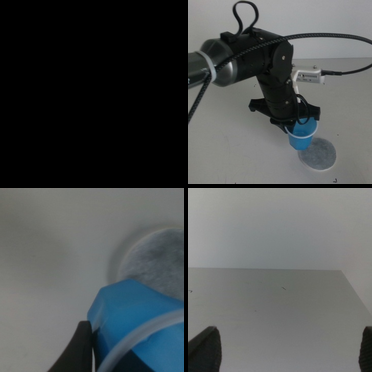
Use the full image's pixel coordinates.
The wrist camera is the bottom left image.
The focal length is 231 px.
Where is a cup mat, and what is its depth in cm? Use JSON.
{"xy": [171, 264], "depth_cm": 20.8}
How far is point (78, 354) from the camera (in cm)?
8.4
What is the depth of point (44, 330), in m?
0.20
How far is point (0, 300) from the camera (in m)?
0.19
